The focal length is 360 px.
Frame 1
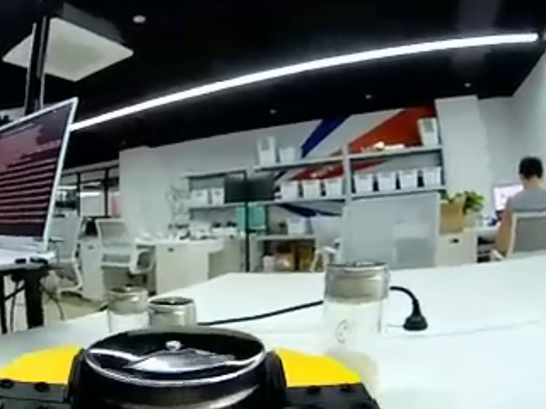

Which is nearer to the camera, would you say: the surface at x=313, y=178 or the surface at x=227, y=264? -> surface at x=227, y=264
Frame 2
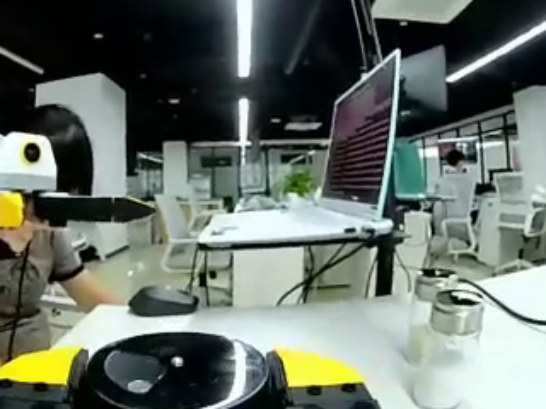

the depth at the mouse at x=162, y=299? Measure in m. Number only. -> 0.48
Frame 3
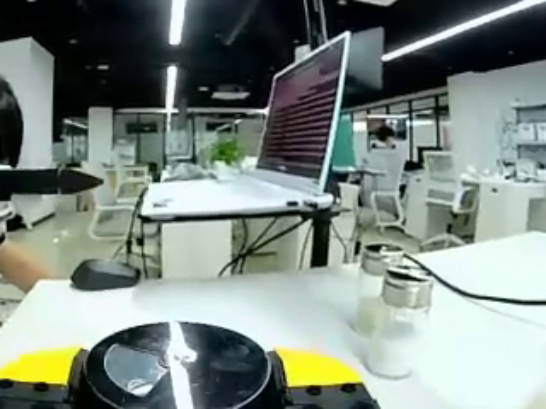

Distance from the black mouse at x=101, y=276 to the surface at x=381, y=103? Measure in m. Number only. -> 5.80
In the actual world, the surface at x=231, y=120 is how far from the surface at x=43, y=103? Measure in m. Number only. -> 2.71
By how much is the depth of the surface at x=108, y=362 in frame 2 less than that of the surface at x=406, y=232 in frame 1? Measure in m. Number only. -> 1.39
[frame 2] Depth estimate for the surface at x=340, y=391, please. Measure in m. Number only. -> 0.08
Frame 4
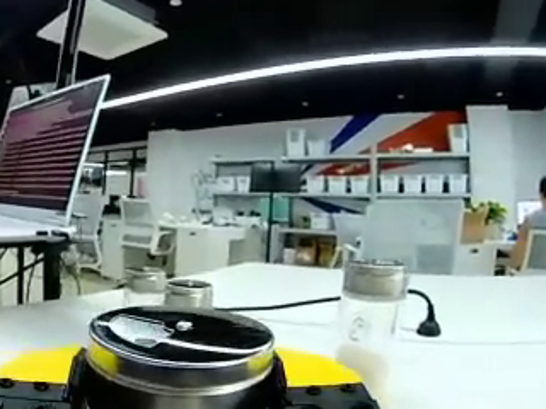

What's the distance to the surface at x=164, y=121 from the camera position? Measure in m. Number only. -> 5.79
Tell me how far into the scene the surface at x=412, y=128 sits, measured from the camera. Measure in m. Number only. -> 5.05
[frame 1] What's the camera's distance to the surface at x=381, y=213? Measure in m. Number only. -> 1.57
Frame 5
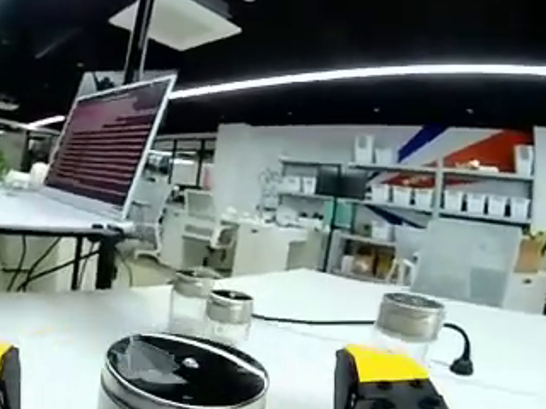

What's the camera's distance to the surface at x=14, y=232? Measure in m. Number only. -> 0.35
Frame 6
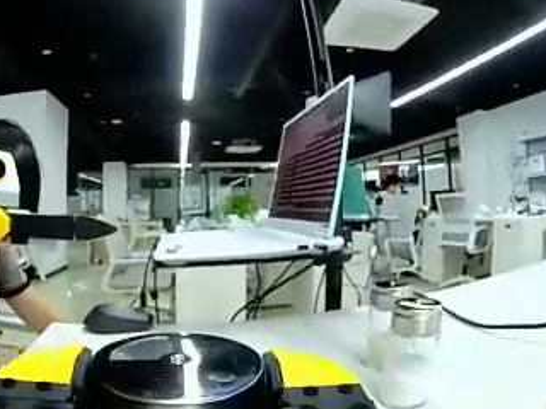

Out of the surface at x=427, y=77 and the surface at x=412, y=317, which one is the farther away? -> surface at x=427, y=77
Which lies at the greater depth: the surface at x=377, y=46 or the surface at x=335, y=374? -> surface at x=377, y=46
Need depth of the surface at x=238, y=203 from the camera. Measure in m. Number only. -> 3.19
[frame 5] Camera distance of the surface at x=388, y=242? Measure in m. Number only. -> 5.06
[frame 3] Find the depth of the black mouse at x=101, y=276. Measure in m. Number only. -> 0.44
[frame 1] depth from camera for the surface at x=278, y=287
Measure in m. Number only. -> 0.91
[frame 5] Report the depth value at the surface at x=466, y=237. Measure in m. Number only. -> 1.39
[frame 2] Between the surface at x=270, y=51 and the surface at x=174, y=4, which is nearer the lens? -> surface at x=174, y=4
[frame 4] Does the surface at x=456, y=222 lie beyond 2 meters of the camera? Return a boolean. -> false
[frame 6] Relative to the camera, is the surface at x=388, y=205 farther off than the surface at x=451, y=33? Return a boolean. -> false
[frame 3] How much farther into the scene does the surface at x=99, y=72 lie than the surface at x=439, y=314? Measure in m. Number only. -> 4.18
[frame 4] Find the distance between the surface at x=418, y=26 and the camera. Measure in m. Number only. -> 3.26
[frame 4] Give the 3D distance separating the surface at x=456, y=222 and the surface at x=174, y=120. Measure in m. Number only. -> 5.22
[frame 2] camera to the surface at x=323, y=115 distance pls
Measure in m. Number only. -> 5.39
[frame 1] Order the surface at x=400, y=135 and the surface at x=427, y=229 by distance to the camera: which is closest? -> surface at x=427, y=229
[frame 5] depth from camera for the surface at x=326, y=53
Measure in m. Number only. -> 3.87
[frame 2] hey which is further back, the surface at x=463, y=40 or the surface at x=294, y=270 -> surface at x=463, y=40
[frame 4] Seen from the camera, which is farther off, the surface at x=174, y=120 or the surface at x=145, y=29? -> surface at x=174, y=120
